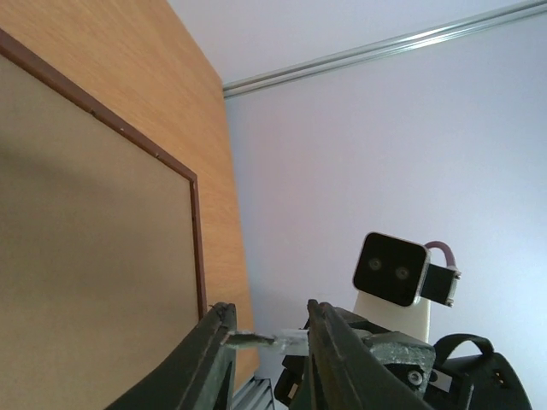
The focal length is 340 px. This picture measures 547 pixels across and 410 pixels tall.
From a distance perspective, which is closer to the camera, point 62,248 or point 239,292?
point 62,248

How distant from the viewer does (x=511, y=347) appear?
2.089ft

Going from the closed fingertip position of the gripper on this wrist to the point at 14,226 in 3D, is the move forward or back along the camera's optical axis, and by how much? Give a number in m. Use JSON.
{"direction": "forward", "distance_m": 0.142}

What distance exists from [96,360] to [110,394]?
0.116 feet

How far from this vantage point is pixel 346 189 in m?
0.79

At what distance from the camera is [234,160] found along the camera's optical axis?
867 mm

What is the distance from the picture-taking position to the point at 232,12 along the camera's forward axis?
670 millimetres

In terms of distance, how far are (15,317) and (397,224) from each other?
0.69 meters

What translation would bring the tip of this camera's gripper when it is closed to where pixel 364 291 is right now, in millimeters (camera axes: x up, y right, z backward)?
(-26, 62, -129)

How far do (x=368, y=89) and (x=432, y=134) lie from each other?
189 mm

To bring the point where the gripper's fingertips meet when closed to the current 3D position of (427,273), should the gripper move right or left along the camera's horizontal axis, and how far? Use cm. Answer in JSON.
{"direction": "right", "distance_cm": 10.0}

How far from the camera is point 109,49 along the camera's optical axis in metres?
0.40

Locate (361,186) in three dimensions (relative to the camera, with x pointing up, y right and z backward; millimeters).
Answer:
(37, 212, -784)

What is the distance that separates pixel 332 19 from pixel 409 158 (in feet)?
1.16

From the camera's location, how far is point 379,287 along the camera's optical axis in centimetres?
21.9

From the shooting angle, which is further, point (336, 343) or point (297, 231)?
point (297, 231)

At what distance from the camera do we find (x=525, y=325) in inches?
25.05

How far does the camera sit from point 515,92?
2.375 ft

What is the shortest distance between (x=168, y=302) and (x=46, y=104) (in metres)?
0.25

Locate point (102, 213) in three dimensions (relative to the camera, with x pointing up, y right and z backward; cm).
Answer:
(-1.1, -16.6, -32.8)

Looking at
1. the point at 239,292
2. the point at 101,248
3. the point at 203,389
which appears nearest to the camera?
the point at 203,389

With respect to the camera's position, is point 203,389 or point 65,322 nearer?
point 203,389

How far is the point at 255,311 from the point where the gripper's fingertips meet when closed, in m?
0.71

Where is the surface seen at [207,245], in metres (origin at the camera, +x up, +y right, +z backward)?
(-0.073, -0.108, -0.569)

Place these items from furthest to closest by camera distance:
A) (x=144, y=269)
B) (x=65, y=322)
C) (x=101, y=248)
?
(x=144, y=269) → (x=101, y=248) → (x=65, y=322)

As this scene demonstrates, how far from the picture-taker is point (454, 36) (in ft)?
2.58

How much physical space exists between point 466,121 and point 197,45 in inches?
24.55
